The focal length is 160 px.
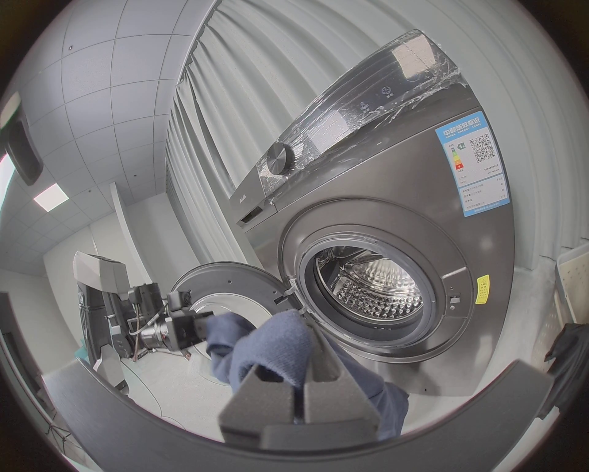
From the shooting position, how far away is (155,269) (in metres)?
2.92

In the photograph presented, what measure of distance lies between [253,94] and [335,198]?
105.3 cm

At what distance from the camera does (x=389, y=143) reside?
162 mm

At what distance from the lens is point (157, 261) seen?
2.99 metres

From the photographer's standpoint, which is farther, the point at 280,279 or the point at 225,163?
the point at 225,163

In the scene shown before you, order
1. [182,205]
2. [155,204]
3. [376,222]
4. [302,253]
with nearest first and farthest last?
[376,222] → [302,253] → [182,205] → [155,204]

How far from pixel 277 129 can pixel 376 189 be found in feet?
2.90

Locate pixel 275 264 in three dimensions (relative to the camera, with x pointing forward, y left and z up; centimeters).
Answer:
(47.2, 6.0, -8.7)

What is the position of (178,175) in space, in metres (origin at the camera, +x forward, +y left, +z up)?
(1.935, 1.710, 0.872)

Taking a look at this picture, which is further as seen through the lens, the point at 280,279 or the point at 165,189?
the point at 165,189

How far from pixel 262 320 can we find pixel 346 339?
257mm

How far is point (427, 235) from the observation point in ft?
0.60

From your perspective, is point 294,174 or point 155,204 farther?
point 155,204

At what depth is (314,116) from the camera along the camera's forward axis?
0.21 metres

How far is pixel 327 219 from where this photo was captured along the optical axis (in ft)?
0.96

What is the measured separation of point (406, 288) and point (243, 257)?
1.30 meters

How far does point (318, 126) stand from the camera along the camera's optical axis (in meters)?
0.21

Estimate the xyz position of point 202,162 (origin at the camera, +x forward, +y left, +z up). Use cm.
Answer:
(131.7, 89.2, 69.7)

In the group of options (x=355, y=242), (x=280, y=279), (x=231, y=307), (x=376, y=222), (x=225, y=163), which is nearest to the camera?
(x=376, y=222)

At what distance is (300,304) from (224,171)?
1.32 m

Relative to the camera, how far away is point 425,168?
149 millimetres

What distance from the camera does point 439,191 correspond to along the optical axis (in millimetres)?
149

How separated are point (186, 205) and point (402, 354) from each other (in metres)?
2.75
